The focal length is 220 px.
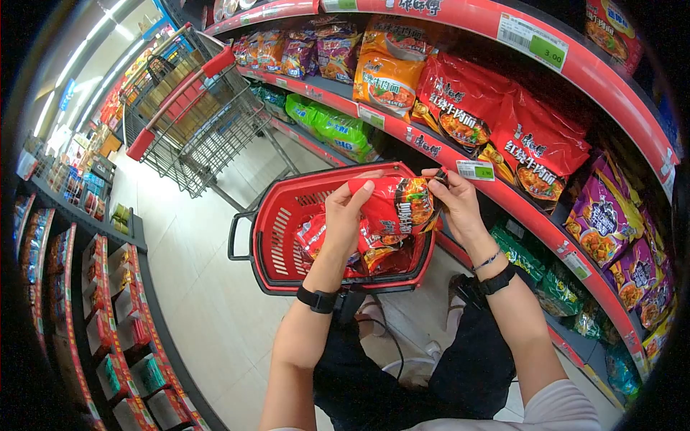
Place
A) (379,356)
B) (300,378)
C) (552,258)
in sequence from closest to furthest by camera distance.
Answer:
(300,378) → (552,258) → (379,356)

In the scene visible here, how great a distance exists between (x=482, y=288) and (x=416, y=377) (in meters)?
0.365

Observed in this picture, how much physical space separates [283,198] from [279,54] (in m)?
0.528

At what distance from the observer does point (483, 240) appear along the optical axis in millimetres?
292

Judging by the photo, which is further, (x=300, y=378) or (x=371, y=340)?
(x=371, y=340)

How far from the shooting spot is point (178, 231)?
42.62 inches

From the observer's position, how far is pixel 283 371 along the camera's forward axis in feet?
0.862

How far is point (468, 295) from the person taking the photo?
1.021 ft

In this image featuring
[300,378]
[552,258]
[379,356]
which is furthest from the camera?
[379,356]

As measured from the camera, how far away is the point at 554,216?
0.922 feet

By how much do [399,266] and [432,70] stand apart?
0.514 metres

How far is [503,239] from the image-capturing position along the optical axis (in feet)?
1.516

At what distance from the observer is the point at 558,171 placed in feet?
0.774

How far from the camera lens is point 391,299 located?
2.457ft

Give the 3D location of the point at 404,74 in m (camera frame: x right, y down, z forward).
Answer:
(0.102, -0.278, 0.363)

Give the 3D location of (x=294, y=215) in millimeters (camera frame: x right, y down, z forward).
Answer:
(-195, 1, 721)

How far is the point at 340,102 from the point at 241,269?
32.31 inches

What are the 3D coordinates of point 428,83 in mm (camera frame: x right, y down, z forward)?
(146, -255, 356)

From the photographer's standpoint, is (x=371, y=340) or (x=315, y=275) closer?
(x=315, y=275)

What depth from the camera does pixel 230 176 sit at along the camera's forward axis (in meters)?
1.093

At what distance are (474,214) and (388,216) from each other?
138mm

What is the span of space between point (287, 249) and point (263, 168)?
0.625m
